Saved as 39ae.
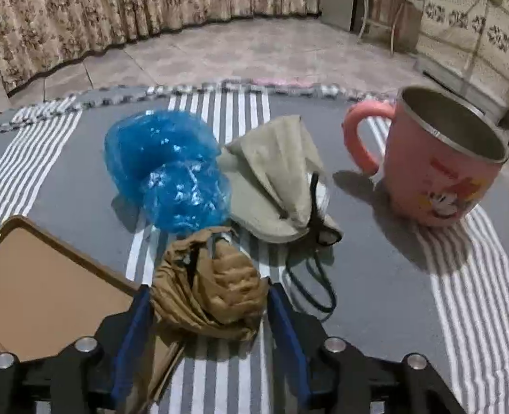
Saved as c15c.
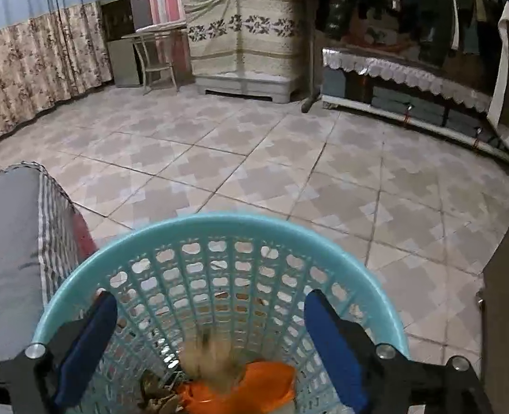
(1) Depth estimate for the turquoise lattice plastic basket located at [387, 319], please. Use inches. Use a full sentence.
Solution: The turquoise lattice plastic basket located at [387, 319] lies at roughly 6.8 in from the camera.
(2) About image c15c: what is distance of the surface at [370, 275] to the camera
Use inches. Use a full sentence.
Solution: From where the picture was taken, the surface at [370, 275] is about 7.7 in away.
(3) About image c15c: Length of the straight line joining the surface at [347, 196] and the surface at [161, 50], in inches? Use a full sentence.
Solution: The actual distance between the surface at [347, 196] and the surface at [161, 50] is close to 84.9 in.
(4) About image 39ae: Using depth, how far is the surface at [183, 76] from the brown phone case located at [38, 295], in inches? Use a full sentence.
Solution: Going straight from the surface at [183, 76] to the brown phone case located at [38, 295] covers 57.9 in.
